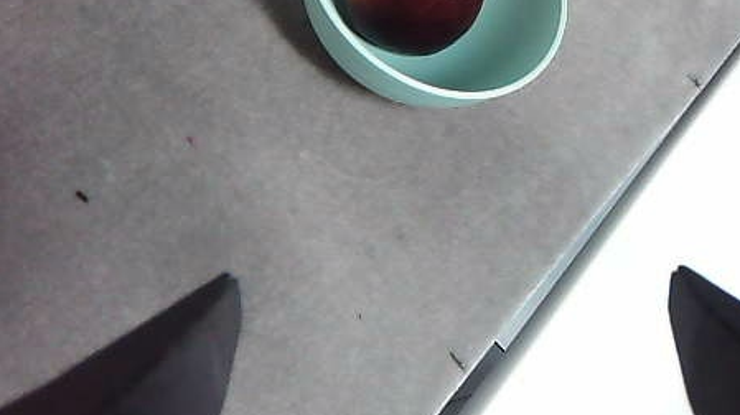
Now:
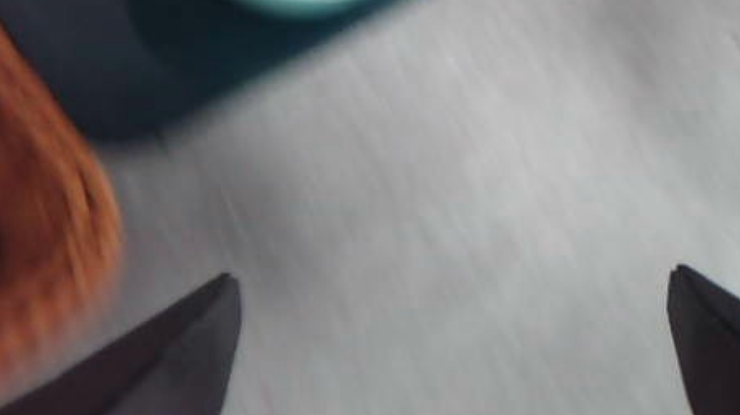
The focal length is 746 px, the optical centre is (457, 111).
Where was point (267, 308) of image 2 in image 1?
[187, 65]
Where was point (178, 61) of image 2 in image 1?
out of view
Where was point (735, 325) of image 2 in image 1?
on the gripper
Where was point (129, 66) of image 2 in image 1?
out of view
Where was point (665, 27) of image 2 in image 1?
out of view
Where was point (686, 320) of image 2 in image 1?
on the gripper
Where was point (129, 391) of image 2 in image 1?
on the gripper
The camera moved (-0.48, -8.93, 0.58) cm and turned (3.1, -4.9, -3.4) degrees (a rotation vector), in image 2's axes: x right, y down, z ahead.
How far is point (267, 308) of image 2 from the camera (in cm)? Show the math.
In image 1: (187, 65)
Lens distortion: small
With the camera's turn undone = (187, 65) rotated by (-3.1, 4.9, 3.4) degrees = (260, 92)
Disparity in y = 92 - 308 = -216 px
Pixels from centre = 92 - 111 = -19 px
Depth = (focal length * move down - pixels from centre * move ahead) / disparity = (746 * (-8.93) - (-19) * 0.58) / (-216) = (-6661.78 - (-11.02)) / (-216) = -6650.76 / (-216) = 30.8 cm
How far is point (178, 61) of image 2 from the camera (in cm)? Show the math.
In image 1: out of view, so can't triangulate
Depth by eye ≈ 32.8 cm
